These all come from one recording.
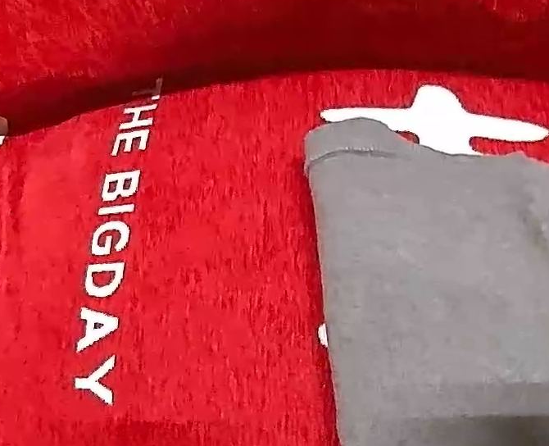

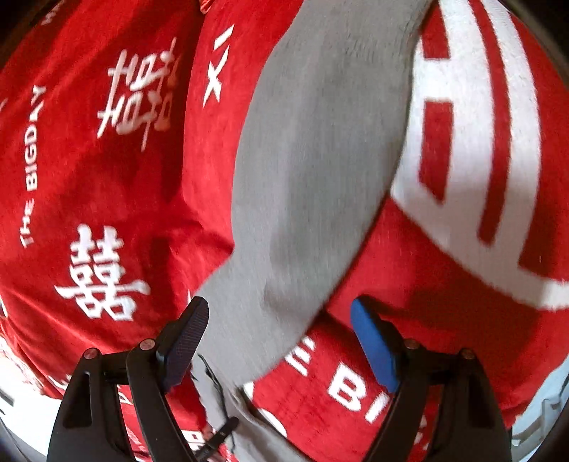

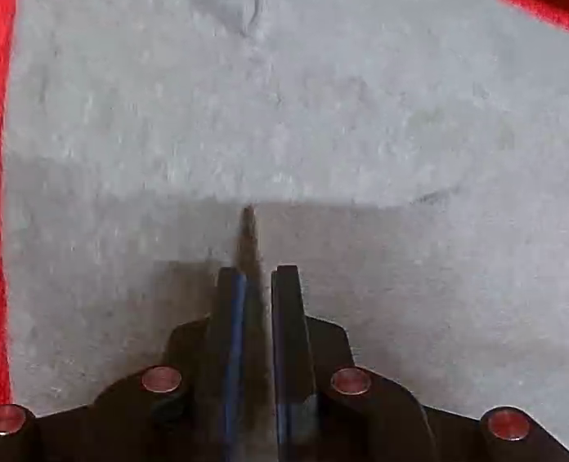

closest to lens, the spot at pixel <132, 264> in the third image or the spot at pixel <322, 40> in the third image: The spot at pixel <132, 264> in the third image.
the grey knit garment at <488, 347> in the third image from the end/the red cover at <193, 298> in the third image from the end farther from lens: The red cover.
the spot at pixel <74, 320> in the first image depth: 0.374 meters.
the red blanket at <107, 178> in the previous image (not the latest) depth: 0.224 meters.
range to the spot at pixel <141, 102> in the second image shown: 0.211 meters.
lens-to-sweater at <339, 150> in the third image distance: 0.189 meters.
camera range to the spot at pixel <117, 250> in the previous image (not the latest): 0.266 meters.
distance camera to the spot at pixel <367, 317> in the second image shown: 0.092 meters.
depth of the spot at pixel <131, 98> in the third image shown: 0.174 meters.
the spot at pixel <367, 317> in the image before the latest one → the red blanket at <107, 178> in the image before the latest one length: 0.331 meters.
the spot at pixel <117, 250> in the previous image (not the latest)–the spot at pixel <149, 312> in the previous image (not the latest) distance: 0.130 meters.
